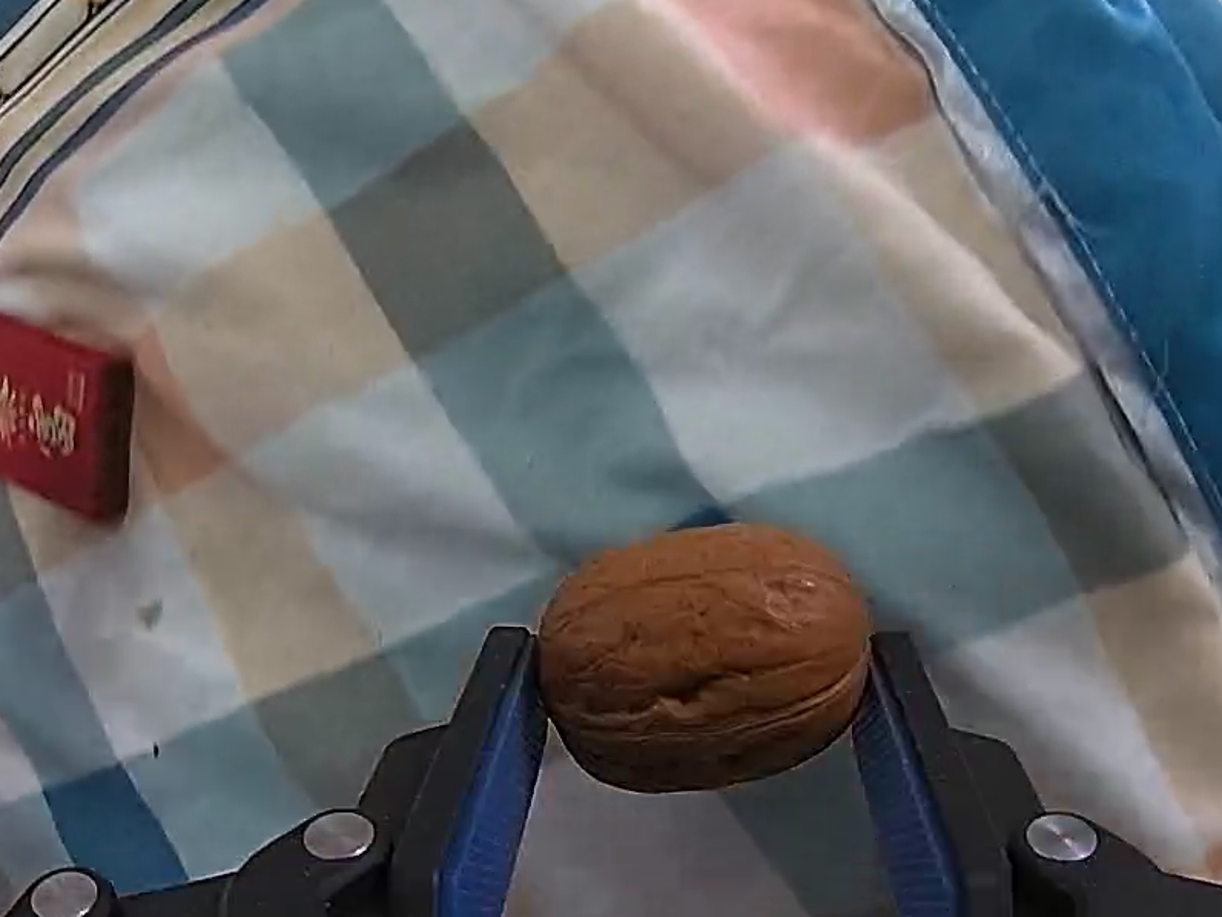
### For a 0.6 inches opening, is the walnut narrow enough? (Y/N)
N.

